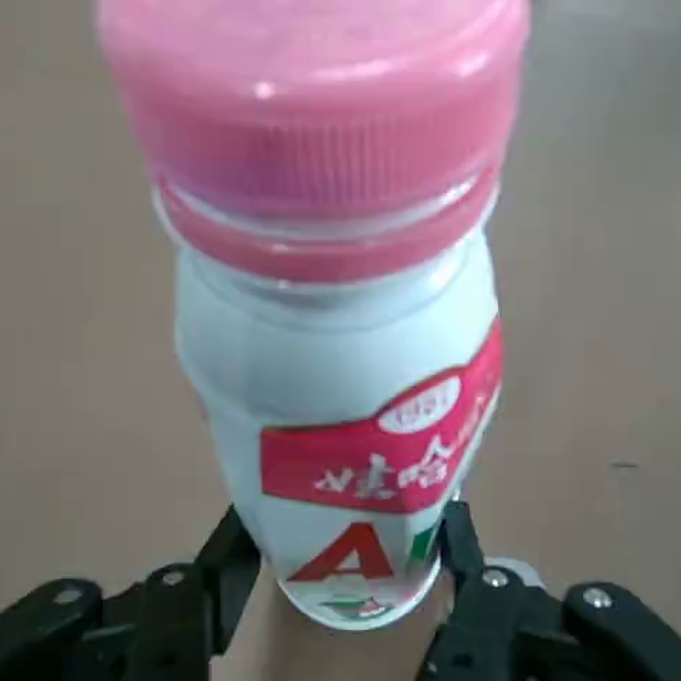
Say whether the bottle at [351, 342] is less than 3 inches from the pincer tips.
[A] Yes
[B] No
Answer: B
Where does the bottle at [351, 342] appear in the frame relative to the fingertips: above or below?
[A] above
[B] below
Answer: A
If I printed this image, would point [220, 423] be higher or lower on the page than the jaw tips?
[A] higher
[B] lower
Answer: A
